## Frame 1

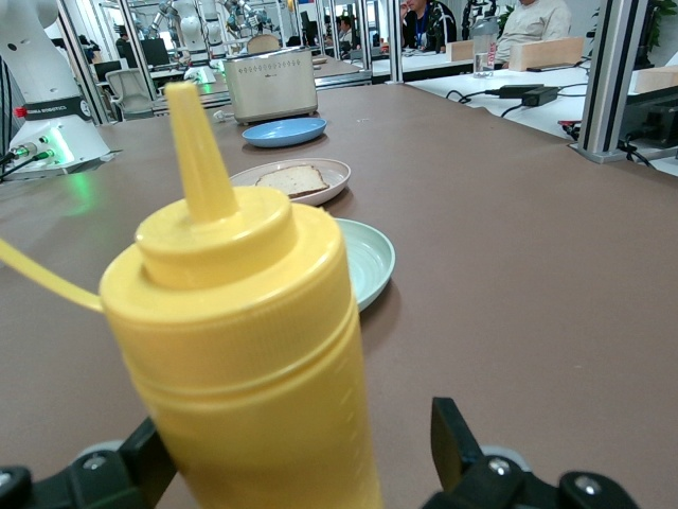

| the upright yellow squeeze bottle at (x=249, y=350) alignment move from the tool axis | 0.8 cm to the left and 5.1 cm up. |
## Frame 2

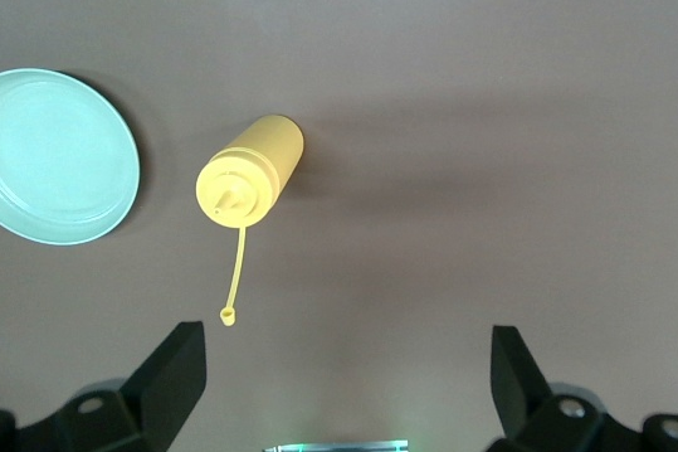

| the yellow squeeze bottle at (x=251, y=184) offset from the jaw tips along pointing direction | 22.2 cm. |
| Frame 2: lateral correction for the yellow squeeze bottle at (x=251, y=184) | 9.3 cm to the left. |
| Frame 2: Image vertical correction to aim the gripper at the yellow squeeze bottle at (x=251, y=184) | Up. |
